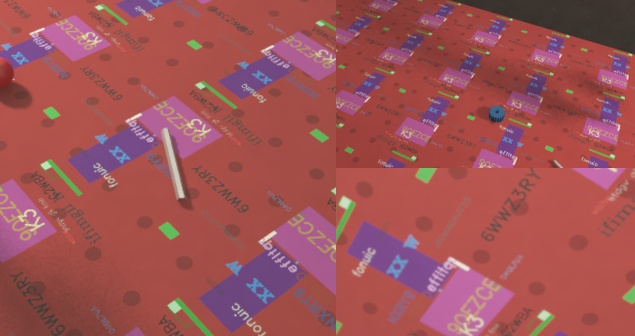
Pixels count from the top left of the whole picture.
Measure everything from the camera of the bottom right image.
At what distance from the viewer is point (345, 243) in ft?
1.008

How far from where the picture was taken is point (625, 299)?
12.36 inches

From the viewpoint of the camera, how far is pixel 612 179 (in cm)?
26.6

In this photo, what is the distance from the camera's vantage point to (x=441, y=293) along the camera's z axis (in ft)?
1.065
